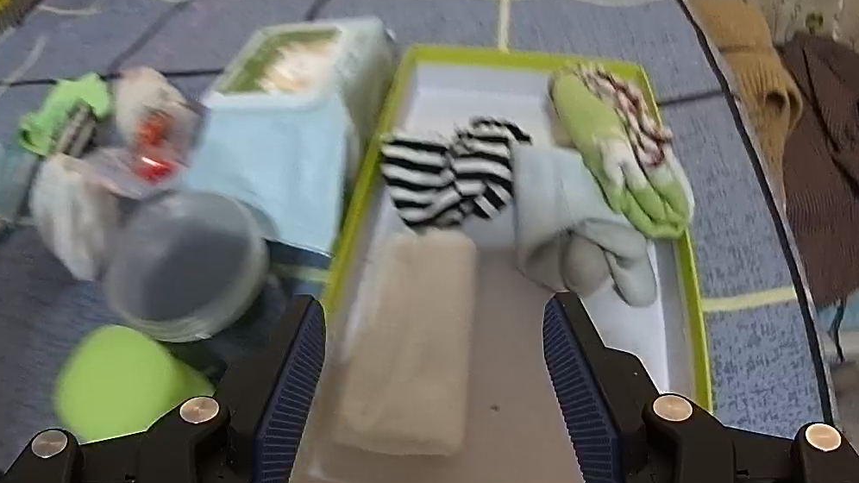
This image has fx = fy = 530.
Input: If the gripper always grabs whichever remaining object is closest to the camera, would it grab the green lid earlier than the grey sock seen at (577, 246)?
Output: Yes
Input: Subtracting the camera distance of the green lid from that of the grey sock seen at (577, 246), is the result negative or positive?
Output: Positive
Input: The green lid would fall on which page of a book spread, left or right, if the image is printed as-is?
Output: Left
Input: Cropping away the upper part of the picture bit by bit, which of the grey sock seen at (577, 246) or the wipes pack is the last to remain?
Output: The grey sock
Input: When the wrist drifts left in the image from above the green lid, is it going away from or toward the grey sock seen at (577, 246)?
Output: Away from
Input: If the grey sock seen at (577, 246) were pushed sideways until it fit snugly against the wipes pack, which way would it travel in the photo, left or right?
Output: Left
